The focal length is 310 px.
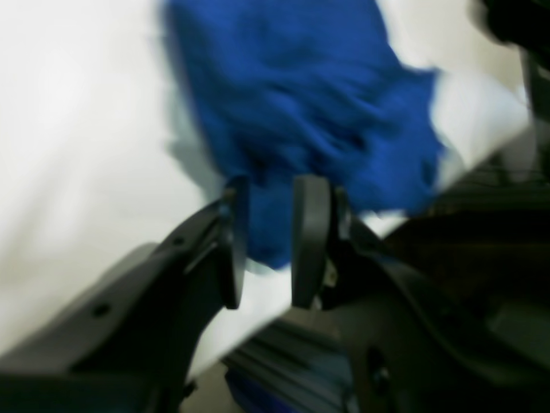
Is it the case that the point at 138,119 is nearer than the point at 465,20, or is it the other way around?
the point at 138,119

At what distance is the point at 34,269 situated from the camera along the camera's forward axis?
5.58 inches

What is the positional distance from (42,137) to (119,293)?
0.120 metres

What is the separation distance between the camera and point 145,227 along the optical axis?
0.172m

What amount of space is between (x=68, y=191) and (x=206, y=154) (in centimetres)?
7.6

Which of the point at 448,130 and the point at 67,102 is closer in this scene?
the point at 67,102

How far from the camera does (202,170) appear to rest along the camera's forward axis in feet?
0.631

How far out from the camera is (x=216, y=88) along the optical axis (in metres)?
0.173

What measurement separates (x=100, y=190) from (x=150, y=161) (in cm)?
3.0

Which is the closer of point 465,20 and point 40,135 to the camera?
point 40,135

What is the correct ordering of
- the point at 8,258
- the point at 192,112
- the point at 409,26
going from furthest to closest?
the point at 409,26 → the point at 192,112 → the point at 8,258

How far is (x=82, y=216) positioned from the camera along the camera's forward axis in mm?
154

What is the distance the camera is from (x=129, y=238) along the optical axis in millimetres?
167

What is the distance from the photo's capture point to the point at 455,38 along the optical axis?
0.416m

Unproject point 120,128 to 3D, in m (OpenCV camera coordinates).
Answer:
(-0.081, -0.041, 0.164)

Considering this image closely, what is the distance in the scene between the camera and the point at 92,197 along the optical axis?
0.513ft

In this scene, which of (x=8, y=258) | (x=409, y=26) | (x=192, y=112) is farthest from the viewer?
(x=409, y=26)

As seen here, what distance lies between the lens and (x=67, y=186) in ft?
0.492

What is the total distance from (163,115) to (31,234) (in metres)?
0.088

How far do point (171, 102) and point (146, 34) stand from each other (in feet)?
0.124

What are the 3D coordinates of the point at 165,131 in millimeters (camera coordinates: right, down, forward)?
(-62, -43, 179)

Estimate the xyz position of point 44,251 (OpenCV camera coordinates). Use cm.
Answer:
(-10.6, 2.1, 14.4)

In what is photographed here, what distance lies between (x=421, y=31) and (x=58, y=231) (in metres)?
0.409
